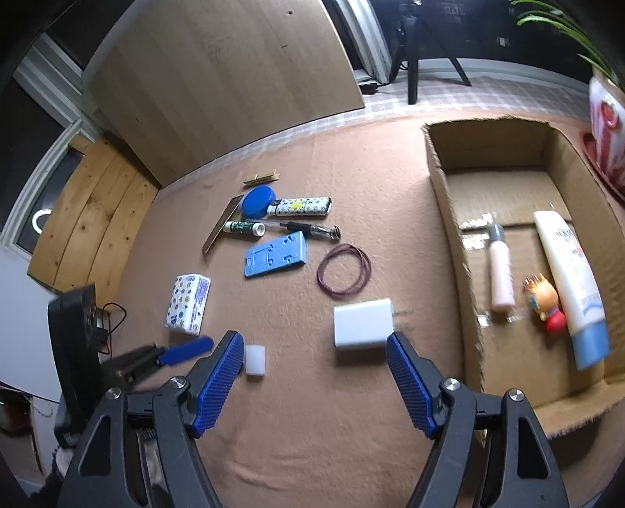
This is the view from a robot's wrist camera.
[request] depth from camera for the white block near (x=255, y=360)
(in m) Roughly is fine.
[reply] Approximately 0.22 metres
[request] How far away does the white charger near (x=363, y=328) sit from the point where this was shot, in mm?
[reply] Approximately 179 millimetres
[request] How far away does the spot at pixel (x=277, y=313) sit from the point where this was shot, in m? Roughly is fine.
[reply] Approximately 0.24 metres
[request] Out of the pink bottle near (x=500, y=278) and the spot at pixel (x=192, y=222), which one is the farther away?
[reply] The spot at pixel (x=192, y=222)
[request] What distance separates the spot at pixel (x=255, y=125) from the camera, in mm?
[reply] Approximately 396 millimetres
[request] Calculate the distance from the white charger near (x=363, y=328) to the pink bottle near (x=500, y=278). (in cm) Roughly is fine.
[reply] Approximately 12 centimetres
